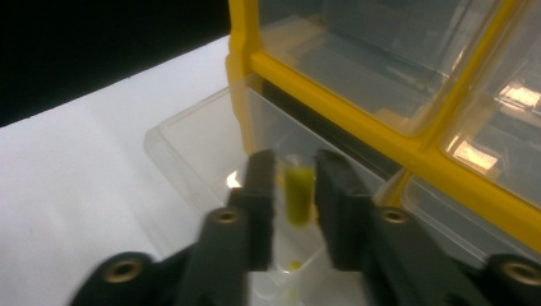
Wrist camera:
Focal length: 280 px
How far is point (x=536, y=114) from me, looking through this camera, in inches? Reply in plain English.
In camera coordinates, point (x=536, y=114) has a depth of 3.8 in.
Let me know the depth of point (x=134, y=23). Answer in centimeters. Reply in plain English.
From the lens, point (x=134, y=23) is about 36.4 cm away.
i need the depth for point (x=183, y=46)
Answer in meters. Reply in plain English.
Point (x=183, y=46) has a depth from the camera of 0.428 m.
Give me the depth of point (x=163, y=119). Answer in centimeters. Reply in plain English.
Point (x=163, y=119) is at a depth of 32.4 cm.
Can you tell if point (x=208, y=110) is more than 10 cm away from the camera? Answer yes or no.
Yes
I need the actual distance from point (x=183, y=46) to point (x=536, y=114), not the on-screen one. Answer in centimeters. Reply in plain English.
As the crow flies, point (x=183, y=46) to point (x=536, y=114) is 43.0 cm.
